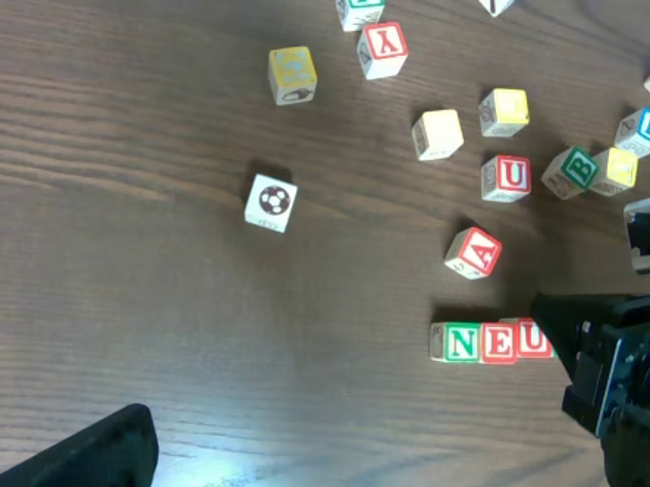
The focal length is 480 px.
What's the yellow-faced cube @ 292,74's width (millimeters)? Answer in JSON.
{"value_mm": 35}
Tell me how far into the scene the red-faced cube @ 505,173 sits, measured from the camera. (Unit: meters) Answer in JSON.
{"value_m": 0.388}
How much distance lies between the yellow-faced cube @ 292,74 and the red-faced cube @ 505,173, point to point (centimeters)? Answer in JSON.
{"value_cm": 18.4}
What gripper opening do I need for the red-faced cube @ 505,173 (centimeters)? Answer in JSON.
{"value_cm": 3.8}
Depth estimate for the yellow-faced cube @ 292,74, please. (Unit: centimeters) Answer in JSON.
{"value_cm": 35.6}
